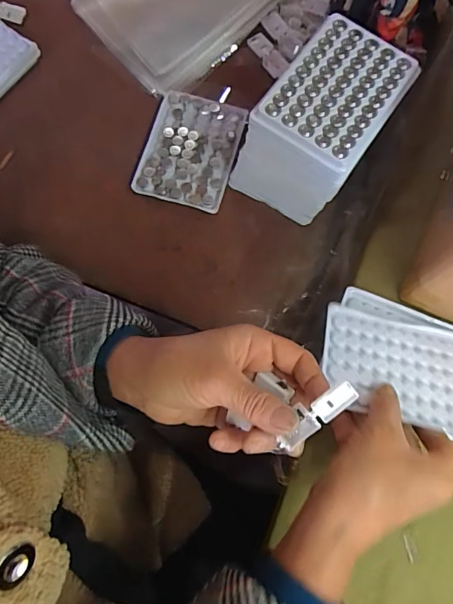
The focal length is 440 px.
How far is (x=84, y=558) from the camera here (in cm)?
32.6

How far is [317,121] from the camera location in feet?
1.198

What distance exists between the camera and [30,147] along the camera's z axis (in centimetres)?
46.9

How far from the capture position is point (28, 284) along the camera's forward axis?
362 mm

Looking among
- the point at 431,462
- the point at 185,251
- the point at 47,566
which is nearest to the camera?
the point at 47,566

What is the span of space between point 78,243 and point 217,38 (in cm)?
27.8

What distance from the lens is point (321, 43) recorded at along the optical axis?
38.7 centimetres

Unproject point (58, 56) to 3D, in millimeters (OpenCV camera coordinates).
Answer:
(-188, -272, 508)

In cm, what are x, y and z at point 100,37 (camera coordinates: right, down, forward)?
(-14.2, -29.5, 51.3)

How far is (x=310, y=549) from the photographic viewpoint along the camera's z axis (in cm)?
24.7

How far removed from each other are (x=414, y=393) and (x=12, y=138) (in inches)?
18.26

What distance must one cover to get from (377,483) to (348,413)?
0.237ft

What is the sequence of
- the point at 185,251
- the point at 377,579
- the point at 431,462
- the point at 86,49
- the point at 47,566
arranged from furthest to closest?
the point at 86,49, the point at 185,251, the point at 377,579, the point at 431,462, the point at 47,566

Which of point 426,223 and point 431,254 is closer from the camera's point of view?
point 431,254

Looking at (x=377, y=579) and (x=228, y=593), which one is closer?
(x=228, y=593)

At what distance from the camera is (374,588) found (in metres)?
0.336

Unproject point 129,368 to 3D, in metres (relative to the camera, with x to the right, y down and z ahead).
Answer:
(-0.064, 0.045, 0.288)

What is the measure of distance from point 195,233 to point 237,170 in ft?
0.246

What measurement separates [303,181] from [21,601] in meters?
0.359

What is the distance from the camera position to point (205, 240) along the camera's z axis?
0.452m

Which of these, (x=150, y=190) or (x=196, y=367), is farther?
(x=150, y=190)

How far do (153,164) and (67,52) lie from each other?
6.80 inches

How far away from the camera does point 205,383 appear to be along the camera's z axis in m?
0.270
